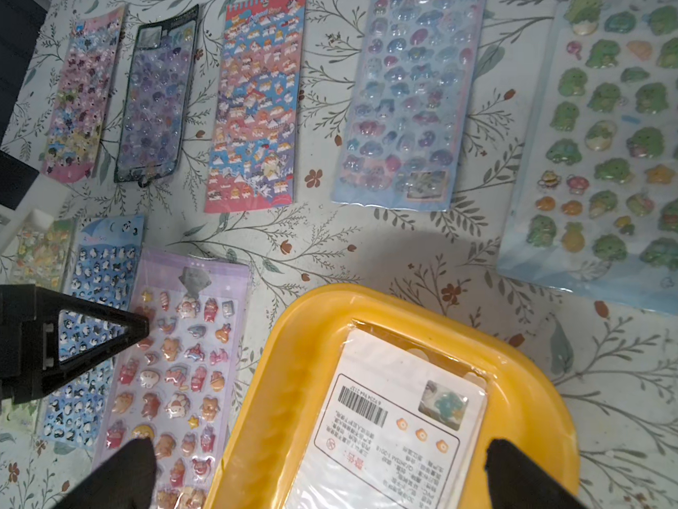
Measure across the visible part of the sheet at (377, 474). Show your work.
Real size ≈ 10.1 cm
Opposite edges: (305, 451), (458, 500)
Size in pixels = √((458 − 305)² + (500 − 451)²) = 161 px
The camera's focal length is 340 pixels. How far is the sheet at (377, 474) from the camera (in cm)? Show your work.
Depth = focal length × real size / size in pixels = 340 × 10.1 / 161 = 21.3 cm
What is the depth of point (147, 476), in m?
0.083
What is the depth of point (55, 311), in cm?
22.7
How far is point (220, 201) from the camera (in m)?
0.327
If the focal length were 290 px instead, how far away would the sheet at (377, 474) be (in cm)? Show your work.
Depth = focal length × real size / size in pixels = 290 × 10.1 / 161 = 18.2 cm
